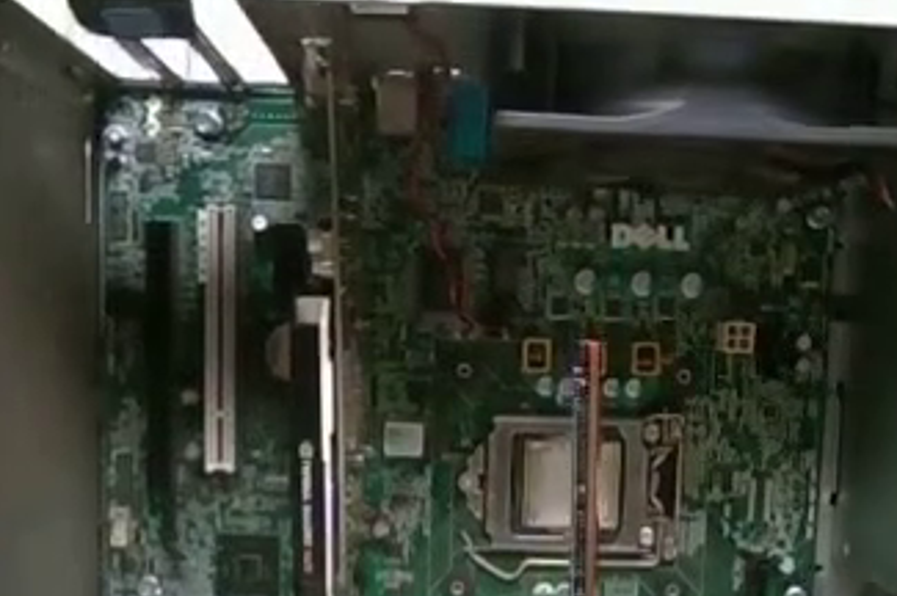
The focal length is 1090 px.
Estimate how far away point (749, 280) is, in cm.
37.1
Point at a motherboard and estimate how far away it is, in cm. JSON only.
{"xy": [260, 473], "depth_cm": 37.0}
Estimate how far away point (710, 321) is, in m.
0.372
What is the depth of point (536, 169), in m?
0.298
